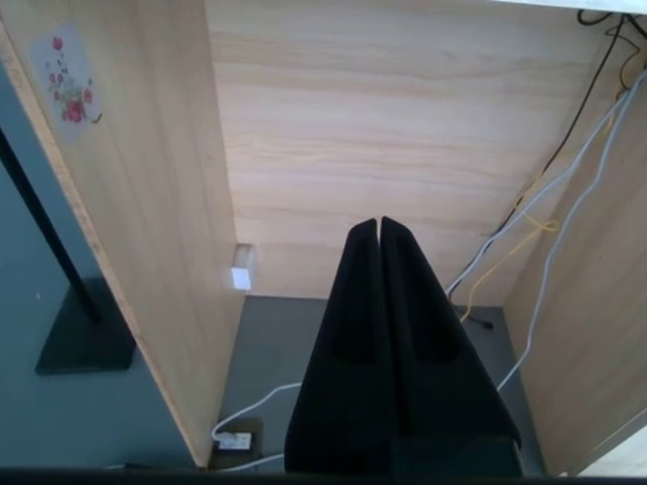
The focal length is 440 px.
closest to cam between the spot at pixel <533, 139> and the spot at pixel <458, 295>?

The spot at pixel <533, 139>.

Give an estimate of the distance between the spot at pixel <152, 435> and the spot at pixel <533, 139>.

99.5 cm.

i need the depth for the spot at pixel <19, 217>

129.4 cm.

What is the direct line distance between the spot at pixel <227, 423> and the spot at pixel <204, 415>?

13.1 cm.

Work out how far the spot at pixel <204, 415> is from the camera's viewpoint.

89.9 cm.

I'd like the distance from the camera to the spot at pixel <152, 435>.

97.4 cm.

